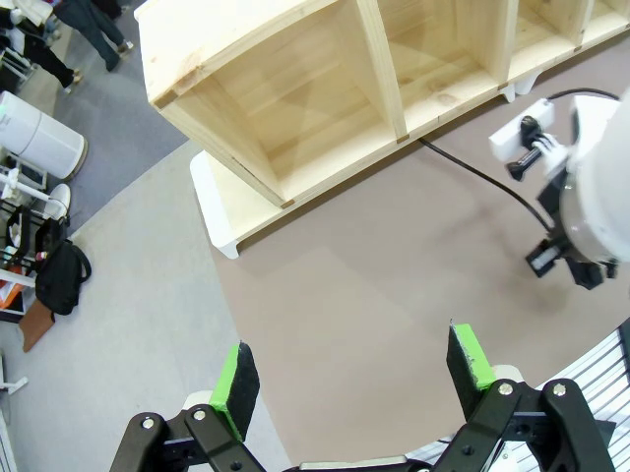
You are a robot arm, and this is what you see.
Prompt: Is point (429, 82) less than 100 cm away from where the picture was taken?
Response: Yes

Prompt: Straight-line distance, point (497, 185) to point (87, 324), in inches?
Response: The distance of point (497, 185) from point (87, 324) is about 83.5 in.

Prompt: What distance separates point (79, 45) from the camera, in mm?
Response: Point (79, 45) has a depth from the camera of 2911 mm.

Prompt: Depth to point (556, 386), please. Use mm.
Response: The estimated depth of point (556, 386) from the camera is 77 mm.

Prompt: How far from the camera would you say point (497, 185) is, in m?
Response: The camera is separated from point (497, 185) by 0.480 m.

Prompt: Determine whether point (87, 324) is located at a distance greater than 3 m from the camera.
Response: No

